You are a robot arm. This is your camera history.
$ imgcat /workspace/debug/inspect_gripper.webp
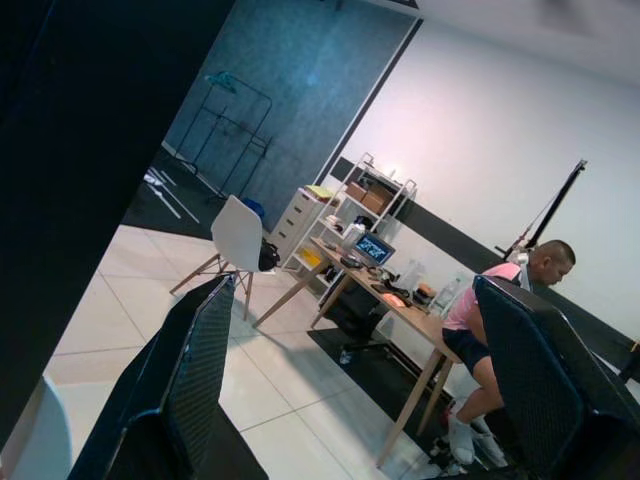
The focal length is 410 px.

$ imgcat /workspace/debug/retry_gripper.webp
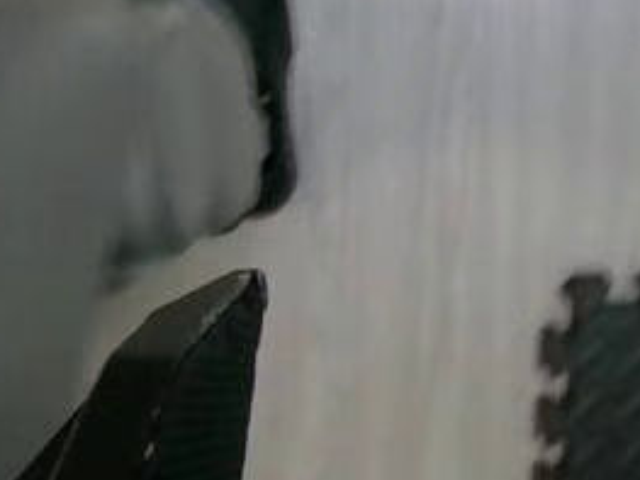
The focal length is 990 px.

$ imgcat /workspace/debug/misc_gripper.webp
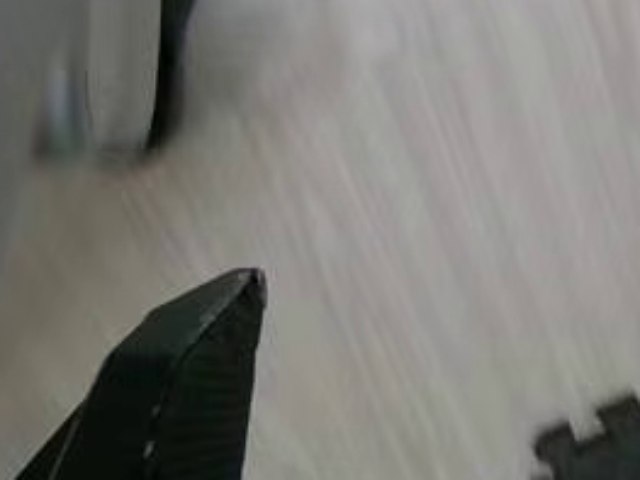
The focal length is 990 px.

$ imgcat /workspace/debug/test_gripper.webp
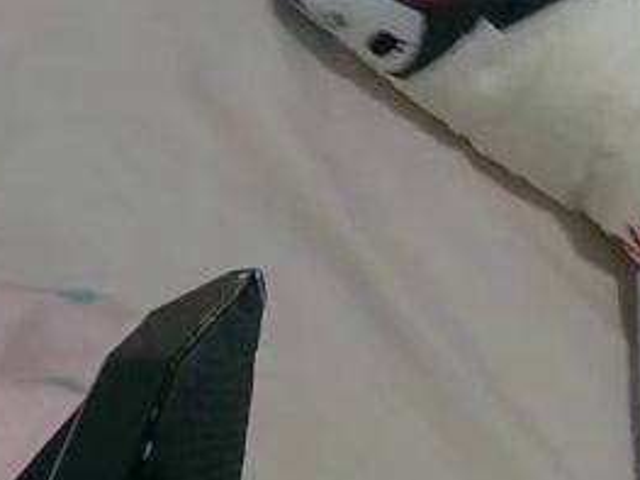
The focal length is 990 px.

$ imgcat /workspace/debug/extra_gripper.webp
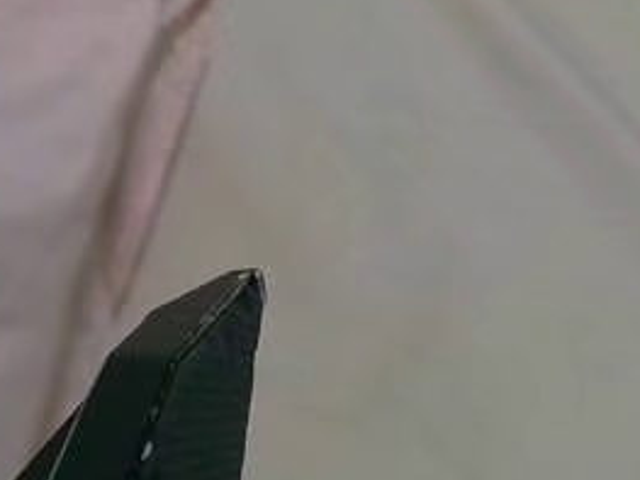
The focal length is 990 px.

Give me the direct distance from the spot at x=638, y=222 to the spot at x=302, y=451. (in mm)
157 millimetres.
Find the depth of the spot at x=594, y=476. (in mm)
309 millimetres.
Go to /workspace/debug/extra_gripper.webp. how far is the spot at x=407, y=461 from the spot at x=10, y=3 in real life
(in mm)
171 millimetres.
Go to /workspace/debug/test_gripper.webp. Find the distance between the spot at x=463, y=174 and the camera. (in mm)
589 millimetres.
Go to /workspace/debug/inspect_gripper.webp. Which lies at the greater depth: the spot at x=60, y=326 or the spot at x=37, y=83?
The spot at x=60, y=326.
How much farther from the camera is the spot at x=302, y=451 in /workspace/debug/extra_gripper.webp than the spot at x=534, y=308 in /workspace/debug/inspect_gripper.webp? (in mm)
223 millimetres.
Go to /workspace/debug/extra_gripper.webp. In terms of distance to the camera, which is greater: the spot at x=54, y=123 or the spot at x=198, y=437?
The spot at x=54, y=123.
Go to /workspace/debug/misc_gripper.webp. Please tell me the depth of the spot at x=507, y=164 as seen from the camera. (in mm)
666 millimetres.
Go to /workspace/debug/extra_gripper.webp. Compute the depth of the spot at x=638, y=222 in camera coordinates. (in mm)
370 millimetres.
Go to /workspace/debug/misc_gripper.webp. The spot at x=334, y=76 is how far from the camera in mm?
643 millimetres.
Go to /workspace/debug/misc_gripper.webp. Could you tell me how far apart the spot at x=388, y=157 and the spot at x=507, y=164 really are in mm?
81 millimetres.
